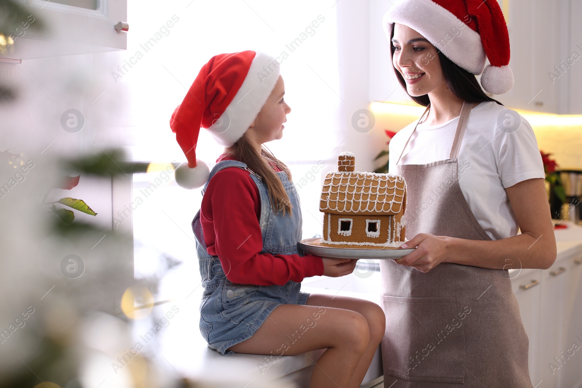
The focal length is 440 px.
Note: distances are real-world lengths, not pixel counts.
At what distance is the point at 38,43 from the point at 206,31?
132cm

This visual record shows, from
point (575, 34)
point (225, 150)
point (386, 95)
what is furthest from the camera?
point (575, 34)

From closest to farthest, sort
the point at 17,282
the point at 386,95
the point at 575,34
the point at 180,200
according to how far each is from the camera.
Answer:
1. the point at 17,282
2. the point at 180,200
3. the point at 386,95
4. the point at 575,34

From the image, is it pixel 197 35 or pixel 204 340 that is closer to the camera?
pixel 204 340

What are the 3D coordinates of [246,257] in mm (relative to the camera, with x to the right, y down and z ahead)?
(-88, 125, 872)

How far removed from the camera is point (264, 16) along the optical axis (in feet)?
5.46

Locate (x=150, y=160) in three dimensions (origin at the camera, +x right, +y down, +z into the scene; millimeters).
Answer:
(-406, -96, 1267)

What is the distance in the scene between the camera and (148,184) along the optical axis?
132 cm

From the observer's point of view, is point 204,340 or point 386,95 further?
point 386,95

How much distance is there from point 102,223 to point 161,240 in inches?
29.9

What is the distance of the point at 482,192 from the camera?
1.03 m

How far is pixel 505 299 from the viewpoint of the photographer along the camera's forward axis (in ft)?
3.45

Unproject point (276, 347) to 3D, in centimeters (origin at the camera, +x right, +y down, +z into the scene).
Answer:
(-3, 32, 91)

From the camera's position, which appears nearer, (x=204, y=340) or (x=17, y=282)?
(x=17, y=282)

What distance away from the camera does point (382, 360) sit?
120 centimetres

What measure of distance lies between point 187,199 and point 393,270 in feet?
2.26

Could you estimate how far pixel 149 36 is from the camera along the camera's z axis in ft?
3.91

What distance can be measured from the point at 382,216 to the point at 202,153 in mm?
719

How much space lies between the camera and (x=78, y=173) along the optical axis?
0.79ft

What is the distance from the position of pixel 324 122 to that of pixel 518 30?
4.01 feet

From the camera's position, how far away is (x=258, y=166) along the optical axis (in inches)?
39.2

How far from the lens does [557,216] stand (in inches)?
115

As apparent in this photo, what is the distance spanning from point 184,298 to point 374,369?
0.59 metres
